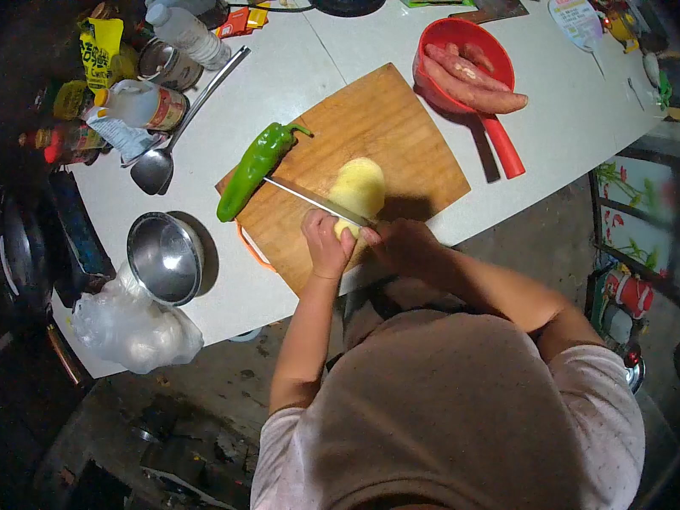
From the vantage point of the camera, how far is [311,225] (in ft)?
1.249

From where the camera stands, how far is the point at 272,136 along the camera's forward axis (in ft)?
1.189

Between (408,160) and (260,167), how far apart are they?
0.248 m

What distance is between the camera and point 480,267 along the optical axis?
0.285 metres

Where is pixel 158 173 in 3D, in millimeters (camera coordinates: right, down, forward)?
(-377, -167, 425)

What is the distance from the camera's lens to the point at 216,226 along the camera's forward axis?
0.474 m

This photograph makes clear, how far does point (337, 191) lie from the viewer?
406 mm

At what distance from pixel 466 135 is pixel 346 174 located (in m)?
0.251

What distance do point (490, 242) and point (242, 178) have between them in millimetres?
1302

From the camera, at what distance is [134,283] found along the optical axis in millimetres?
438

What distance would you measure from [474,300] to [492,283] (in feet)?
0.102

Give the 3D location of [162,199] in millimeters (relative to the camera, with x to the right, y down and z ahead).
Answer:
(-373, -115, 448)

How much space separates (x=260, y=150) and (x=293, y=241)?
17.6cm

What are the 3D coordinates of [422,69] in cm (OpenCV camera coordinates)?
(12.8, -28.4, 31.1)

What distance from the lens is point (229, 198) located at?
0.414 metres

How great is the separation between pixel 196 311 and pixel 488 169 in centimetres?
71.4

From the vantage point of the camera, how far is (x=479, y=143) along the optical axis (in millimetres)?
417

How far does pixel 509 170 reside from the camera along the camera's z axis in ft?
1.086
